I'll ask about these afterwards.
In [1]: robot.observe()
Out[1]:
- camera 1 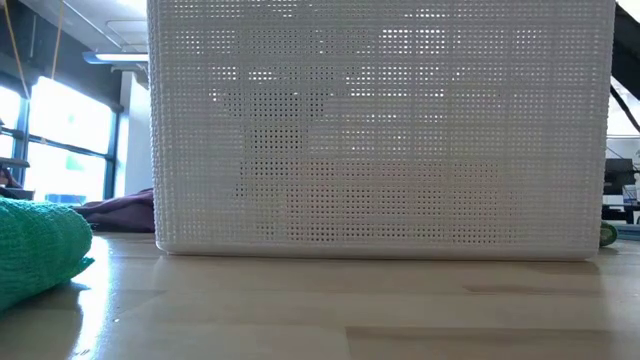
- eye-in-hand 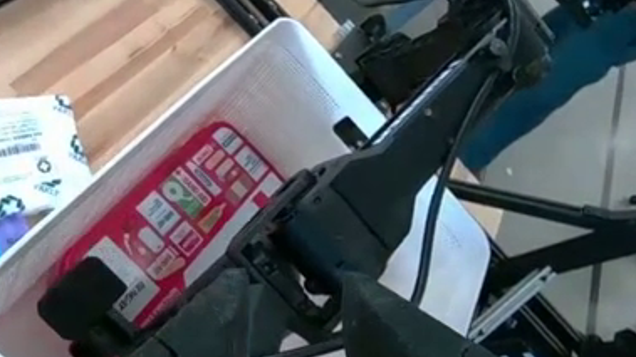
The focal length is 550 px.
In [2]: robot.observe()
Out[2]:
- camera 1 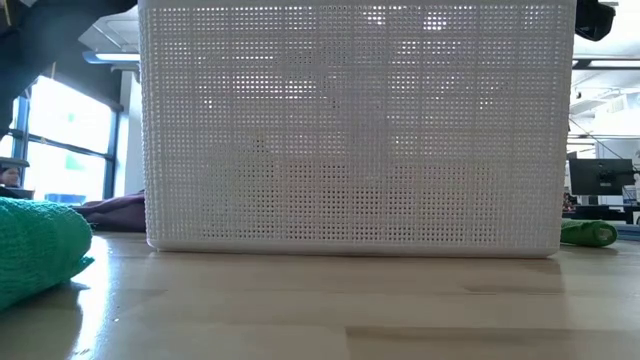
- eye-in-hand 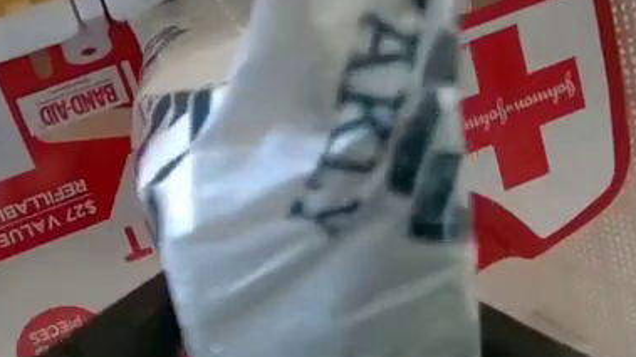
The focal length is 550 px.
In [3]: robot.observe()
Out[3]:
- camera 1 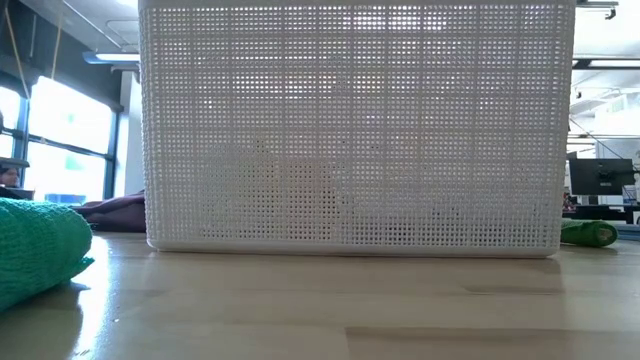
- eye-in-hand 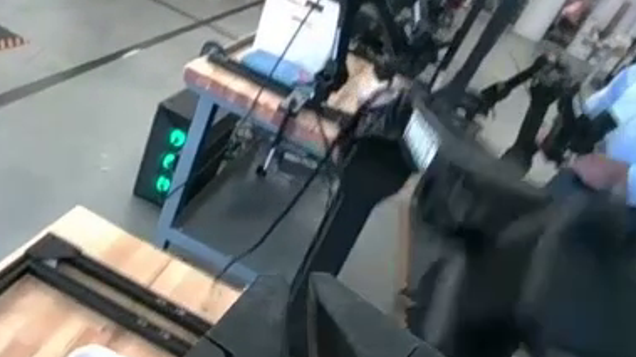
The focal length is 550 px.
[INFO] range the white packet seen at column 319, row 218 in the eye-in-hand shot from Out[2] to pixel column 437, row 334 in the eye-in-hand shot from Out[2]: 0.8 inches
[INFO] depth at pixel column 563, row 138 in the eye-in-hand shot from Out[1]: 133.0 inches
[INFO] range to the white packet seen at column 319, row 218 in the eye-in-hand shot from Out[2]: 2.4 inches
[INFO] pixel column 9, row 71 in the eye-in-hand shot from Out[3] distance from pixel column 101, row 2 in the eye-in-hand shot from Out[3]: 63.2 inches
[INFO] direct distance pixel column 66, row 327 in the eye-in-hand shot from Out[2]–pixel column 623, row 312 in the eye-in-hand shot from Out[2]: 9.2 inches
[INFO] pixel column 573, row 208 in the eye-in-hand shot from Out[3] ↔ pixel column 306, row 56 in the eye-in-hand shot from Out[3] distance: 63.9 inches
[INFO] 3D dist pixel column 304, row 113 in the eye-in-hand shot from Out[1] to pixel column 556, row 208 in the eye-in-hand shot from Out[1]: 15.9 inches
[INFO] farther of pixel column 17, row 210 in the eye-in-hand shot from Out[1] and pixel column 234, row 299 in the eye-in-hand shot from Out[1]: Pixel column 17, row 210 in the eye-in-hand shot from Out[1]
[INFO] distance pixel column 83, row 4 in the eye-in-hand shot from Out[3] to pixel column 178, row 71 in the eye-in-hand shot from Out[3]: 44.3 inches
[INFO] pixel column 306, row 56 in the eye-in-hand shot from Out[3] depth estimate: 73.2 inches
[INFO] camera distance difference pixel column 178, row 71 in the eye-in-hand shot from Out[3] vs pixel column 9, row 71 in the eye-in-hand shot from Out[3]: 31.6 inches
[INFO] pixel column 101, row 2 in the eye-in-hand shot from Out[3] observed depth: 166.8 inches
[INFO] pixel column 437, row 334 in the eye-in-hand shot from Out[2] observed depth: 2.6 inches
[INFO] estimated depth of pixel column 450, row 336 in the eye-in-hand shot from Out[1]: 3.1 inches
